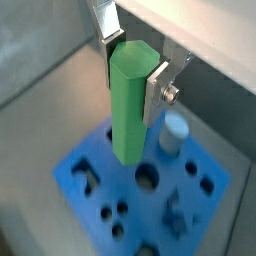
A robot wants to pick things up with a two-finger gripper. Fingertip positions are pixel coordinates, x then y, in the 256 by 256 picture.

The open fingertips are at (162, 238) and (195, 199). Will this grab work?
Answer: Yes

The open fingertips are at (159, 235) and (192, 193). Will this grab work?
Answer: Yes

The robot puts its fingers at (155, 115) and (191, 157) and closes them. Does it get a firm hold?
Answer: Yes

